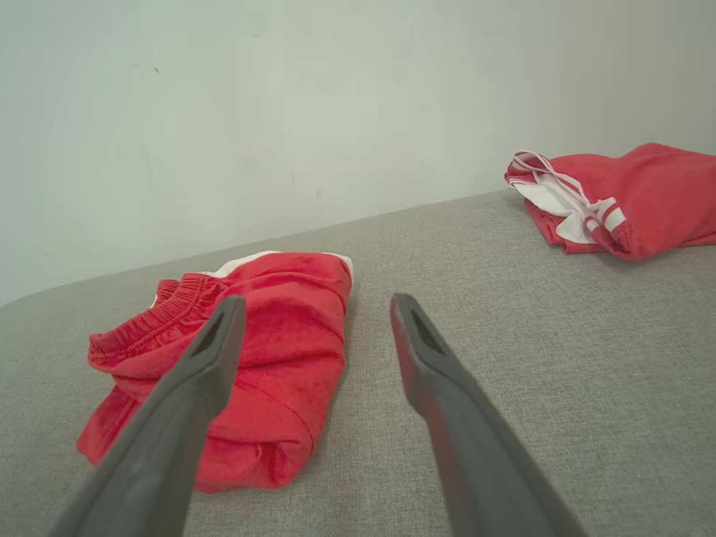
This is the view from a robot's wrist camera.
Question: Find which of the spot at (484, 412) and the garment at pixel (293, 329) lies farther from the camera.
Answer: garment at pixel (293, 329)

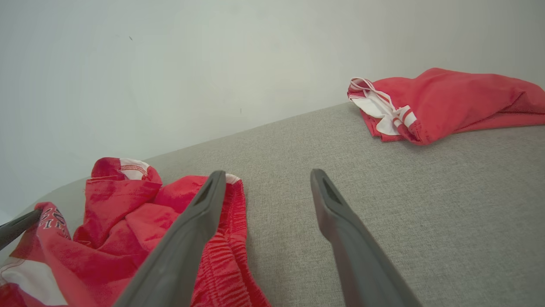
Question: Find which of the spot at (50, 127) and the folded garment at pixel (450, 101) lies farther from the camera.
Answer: spot at (50, 127)

